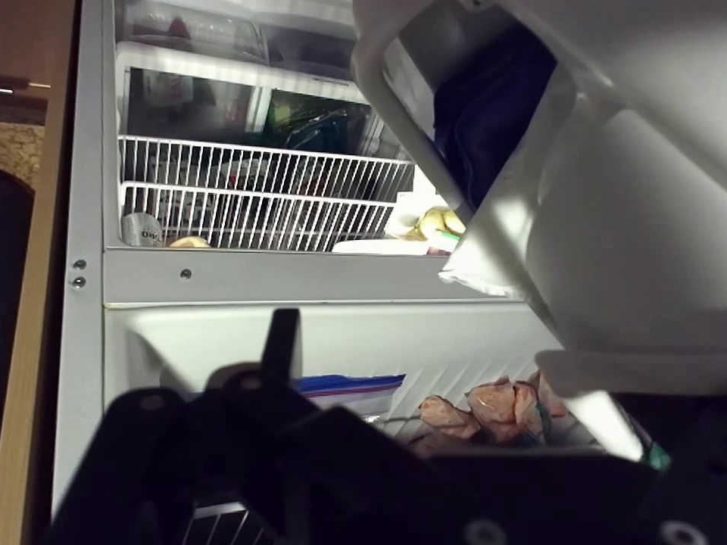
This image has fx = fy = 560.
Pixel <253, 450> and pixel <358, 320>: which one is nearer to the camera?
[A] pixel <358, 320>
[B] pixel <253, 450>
B
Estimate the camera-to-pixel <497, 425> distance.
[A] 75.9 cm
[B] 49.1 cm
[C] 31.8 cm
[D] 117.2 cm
A
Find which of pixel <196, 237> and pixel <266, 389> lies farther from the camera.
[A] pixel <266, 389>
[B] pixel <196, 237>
B
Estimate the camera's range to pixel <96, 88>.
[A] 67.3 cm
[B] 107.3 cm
A
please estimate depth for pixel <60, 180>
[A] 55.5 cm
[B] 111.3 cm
A
